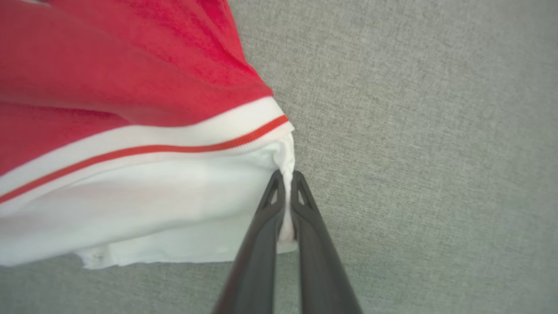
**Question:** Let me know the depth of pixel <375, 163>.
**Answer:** The camera is 4.5 inches from pixel <375, 163>.

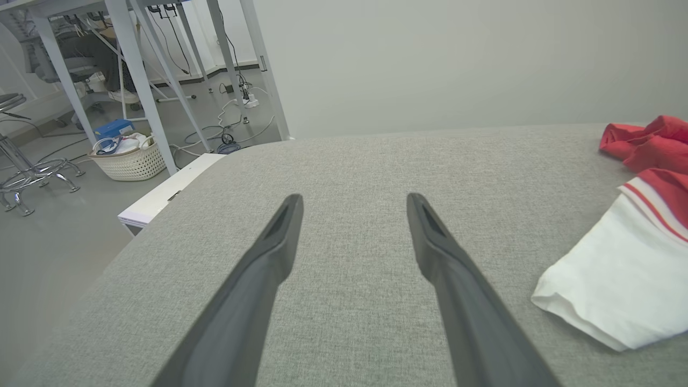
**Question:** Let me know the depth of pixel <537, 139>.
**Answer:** The camera is 13.3 inches from pixel <537, 139>.

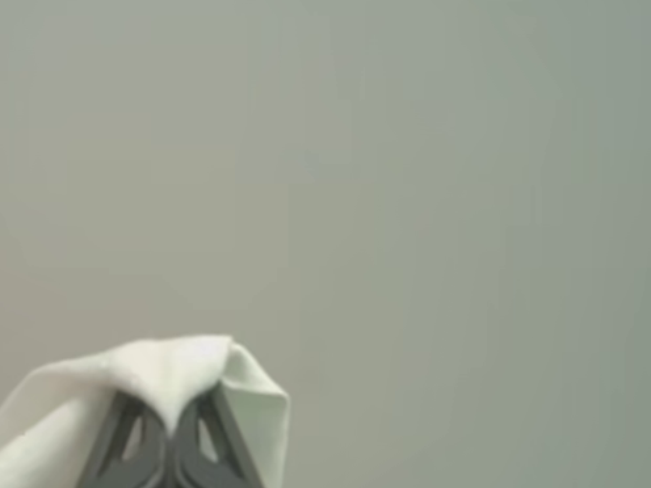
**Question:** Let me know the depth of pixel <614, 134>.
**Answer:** The camera is 13.1 inches from pixel <614, 134>.

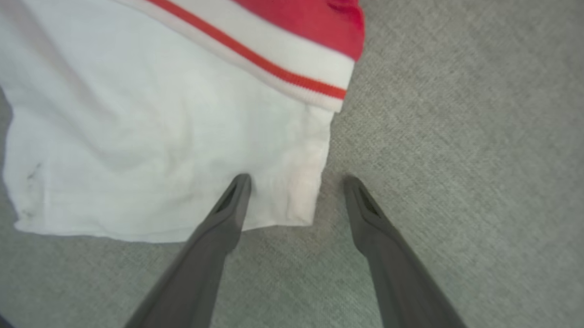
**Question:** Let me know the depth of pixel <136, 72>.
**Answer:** The camera is 3.6 inches from pixel <136, 72>.

